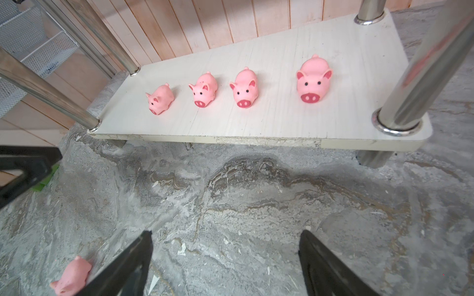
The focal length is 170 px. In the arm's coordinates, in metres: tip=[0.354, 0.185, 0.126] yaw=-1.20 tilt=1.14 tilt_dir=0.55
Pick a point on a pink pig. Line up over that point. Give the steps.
Pink pig: at (315, 74)
Where the gripper would land: (266, 258)
Offset right in the picture ≈ 0.086 m
Offset up in the picture ≈ 0.141 m
Picture right, in the arm's axes = (cos(yaw), sin(yaw)) = (cos(-1.20), sin(-1.20)) = (0.362, -0.932)
Picture up, in the arm's axes = (-sin(yaw), cos(yaw)) = (0.932, 0.362)
Move = offset right · picture right + offset up · picture up = 0.086 · (0.362, -0.932) + 0.141 · (0.932, 0.362) = (0.163, -0.029) m
New position = tip + move = (0.354, 0.185) + (0.163, -0.029) = (0.517, 0.156) m
Length of the move = √(0.163² + (-0.029)²) = 0.166 m
Lined up before moving (within 0.02 m)? 0.166 ≥ 0.02, so no
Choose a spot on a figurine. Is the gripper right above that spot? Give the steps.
Figurine: at (69, 283)
Where the gripper would land: (266, 258)
Offset right in the picture ≈ -0.268 m
Offset up in the picture ≈ -0.024 m
Picture right, in the arm's axes = (cos(yaw), sin(yaw)) = (cos(-1.20), sin(-1.20)) = (0.362, -0.932)
Picture up, in the arm's axes = (-sin(yaw), cos(yaw)) = (0.932, 0.362)
Move = offset right · picture right + offset up · picture up = -0.268 · (0.362, -0.932) + (-0.024) · (0.932, 0.362) = (-0.119, 0.241) m
New position = tip + move = (0.354, 0.185) + (-0.119, 0.241) = (0.235, 0.426) m
Length of the move = √((-0.119)² + 0.241²) = 0.269 m
Lined up (within 0.02 m)? 0.269 ≥ 0.02, so no
